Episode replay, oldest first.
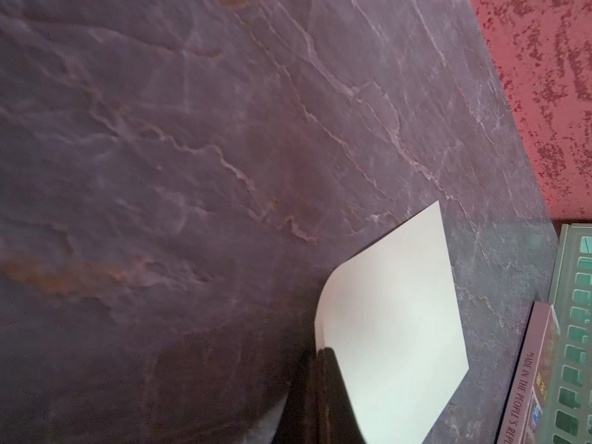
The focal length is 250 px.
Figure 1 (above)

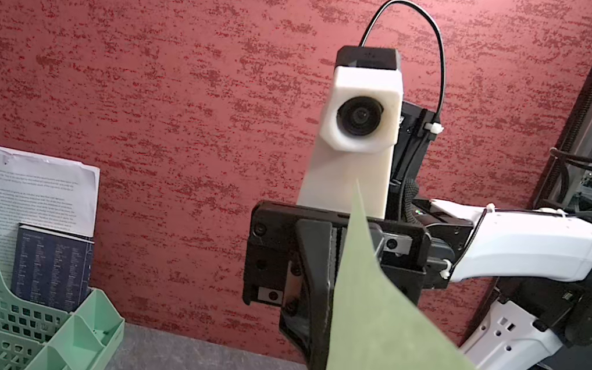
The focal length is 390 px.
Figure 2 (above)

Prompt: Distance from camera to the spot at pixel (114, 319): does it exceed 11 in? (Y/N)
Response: Y

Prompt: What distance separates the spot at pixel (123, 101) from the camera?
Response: 26.0 in

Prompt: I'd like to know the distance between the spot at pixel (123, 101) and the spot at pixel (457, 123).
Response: 22.3 in

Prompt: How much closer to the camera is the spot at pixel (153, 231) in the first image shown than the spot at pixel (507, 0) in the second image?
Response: 24.3 in

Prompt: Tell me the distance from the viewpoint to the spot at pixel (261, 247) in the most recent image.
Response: 8.9 in

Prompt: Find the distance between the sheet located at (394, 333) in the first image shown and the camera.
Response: 4.9 in

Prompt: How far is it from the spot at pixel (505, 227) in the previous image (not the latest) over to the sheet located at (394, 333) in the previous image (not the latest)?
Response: 6.4 in

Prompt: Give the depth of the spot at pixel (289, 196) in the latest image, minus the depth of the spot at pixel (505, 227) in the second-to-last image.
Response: 20.7 in

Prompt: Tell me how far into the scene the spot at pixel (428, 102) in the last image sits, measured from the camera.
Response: 28.1 in

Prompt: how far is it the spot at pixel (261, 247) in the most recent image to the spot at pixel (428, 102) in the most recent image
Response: 22.0 in

